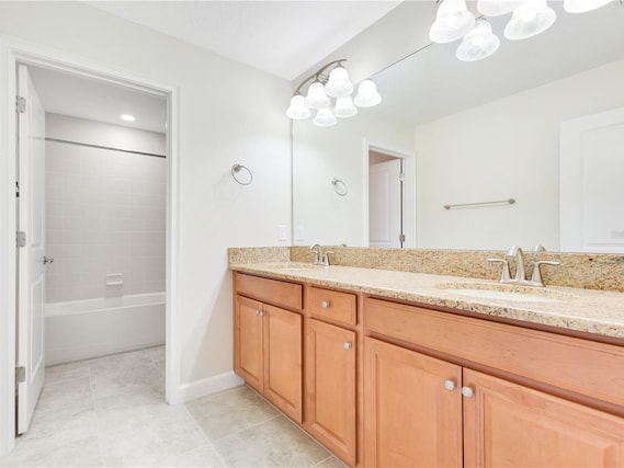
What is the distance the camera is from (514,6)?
3.99ft

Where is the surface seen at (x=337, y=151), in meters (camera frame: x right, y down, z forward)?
(0.17, -0.58, 2.21)

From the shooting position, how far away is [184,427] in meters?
1.64

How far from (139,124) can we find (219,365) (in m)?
2.70

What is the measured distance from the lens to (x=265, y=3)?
1.66 metres

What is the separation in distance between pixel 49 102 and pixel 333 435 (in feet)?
11.4

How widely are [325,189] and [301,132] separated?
508 millimetres

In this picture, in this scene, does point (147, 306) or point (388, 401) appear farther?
point (147, 306)

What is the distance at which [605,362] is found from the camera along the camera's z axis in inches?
27.1

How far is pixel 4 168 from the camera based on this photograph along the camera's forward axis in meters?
1.42

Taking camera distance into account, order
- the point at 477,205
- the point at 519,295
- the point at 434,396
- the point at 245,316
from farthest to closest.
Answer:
the point at 245,316
the point at 477,205
the point at 519,295
the point at 434,396

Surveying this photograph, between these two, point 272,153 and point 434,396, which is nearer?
point 434,396

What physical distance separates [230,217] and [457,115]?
1.47 m

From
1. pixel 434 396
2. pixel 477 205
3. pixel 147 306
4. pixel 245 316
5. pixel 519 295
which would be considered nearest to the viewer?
pixel 434 396

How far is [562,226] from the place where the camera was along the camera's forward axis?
1240 mm

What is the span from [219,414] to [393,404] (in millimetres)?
1154

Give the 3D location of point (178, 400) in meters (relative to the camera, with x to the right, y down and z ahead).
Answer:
(-0.83, 1.03, 1.89)

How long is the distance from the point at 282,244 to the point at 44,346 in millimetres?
1907

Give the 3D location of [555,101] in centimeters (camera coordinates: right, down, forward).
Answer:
(96, -52, 127)

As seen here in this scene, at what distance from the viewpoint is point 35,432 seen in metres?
1.55

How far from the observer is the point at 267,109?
2331mm

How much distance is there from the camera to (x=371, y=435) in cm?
117
